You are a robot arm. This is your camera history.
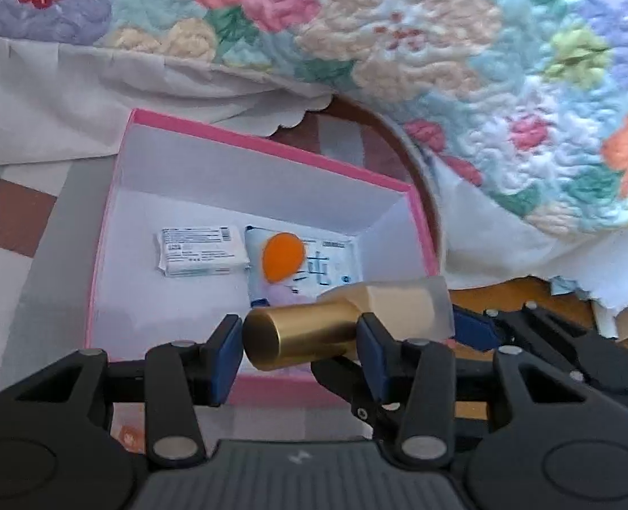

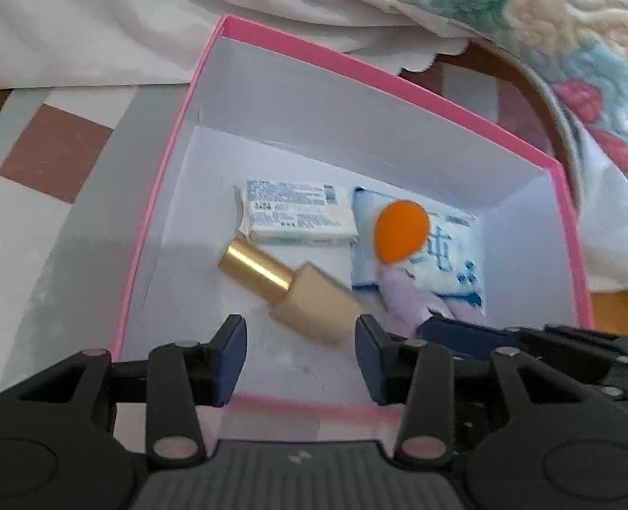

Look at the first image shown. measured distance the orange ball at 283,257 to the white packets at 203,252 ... 7.1 cm
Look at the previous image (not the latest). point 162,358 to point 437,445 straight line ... 6.3 cm
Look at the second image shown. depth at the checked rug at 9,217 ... 21.6 cm
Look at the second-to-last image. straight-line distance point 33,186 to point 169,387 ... 34.3 cm
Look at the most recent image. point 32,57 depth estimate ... 22.5 cm
